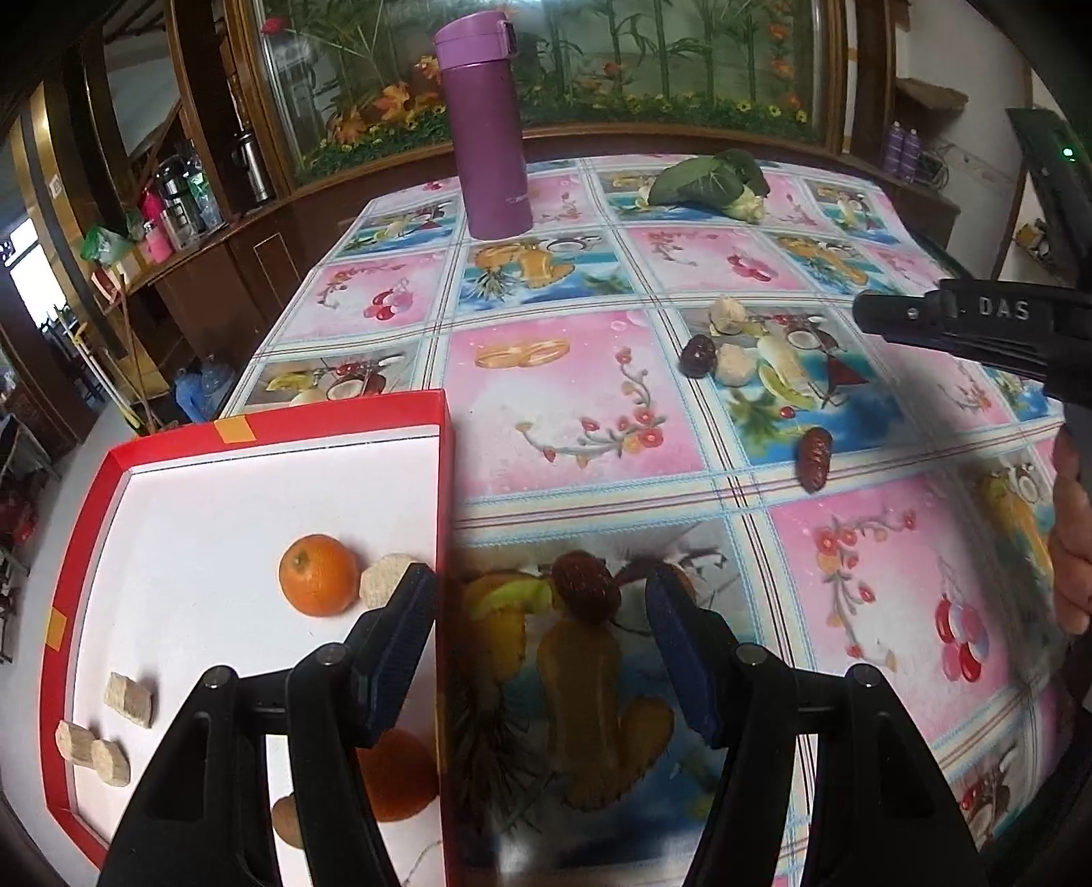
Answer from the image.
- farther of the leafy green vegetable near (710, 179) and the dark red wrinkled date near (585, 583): The leafy green vegetable.
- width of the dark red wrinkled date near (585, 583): 0.8 inches.
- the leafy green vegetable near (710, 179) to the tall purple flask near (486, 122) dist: 9.2 inches.
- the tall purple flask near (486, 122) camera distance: 10.4 inches.
